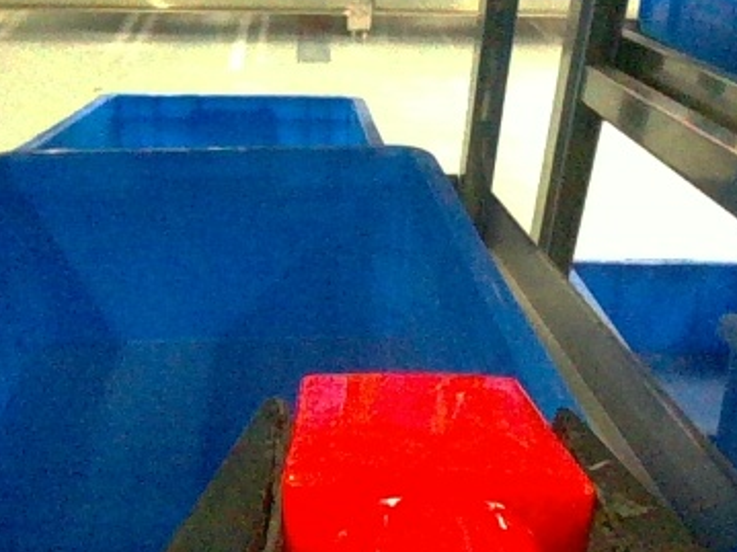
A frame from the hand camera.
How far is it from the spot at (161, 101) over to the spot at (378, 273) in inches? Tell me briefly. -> roughly 19.7 in
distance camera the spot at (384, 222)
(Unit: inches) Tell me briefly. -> Looks like 24.9 in.
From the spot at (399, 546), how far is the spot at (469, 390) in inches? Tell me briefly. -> 1.1 in or so.
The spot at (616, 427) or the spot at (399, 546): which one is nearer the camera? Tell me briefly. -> Should be the spot at (399, 546).
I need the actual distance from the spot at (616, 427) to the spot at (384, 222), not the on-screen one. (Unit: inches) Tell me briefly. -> 9.1 in
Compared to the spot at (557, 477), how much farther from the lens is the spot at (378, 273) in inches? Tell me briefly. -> Around 22.3 in deeper.
